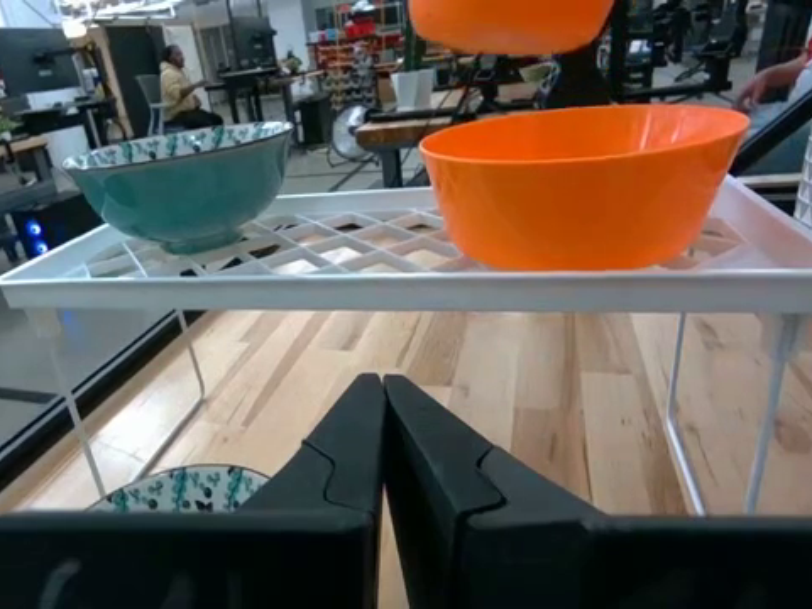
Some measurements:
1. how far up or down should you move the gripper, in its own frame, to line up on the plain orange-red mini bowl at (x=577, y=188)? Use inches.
1.2 inches up
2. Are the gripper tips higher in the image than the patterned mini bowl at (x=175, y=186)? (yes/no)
no
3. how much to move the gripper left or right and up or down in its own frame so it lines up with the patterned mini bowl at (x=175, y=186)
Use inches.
3.5 inches left, 0.9 inches up
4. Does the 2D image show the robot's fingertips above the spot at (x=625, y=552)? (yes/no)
yes
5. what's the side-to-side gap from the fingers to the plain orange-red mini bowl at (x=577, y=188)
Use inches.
2.7 inches right
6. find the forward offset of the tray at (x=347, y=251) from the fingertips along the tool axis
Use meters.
roughly 0.167 meters
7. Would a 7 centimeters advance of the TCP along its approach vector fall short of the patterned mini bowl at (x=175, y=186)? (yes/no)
yes
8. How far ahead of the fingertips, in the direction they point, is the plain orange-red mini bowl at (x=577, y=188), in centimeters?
roughly 8.8 centimeters
